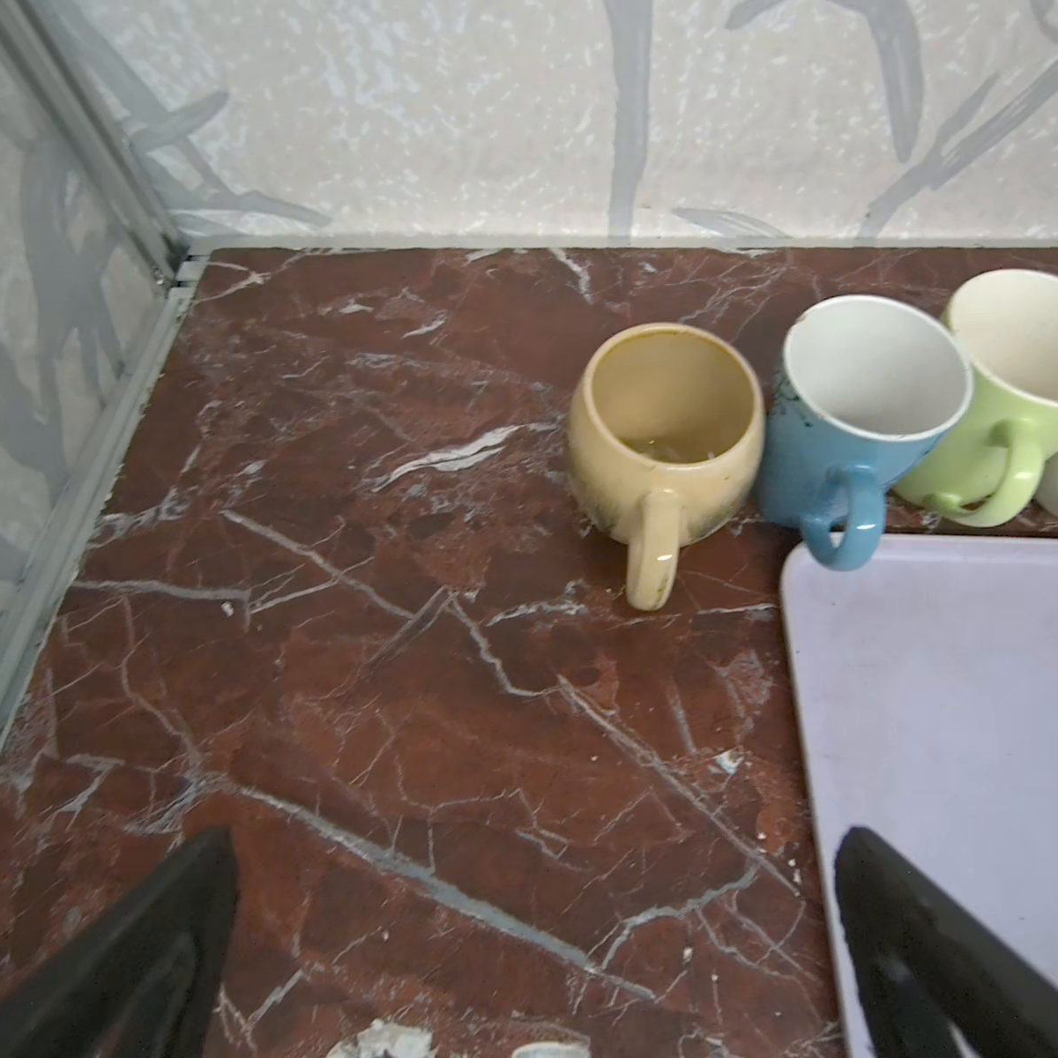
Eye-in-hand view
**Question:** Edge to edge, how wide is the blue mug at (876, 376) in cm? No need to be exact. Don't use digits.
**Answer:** seven centimetres

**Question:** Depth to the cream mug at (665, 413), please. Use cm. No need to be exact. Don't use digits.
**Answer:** thirty-four centimetres

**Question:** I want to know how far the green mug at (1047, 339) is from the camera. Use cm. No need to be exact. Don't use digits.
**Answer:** thirty centimetres

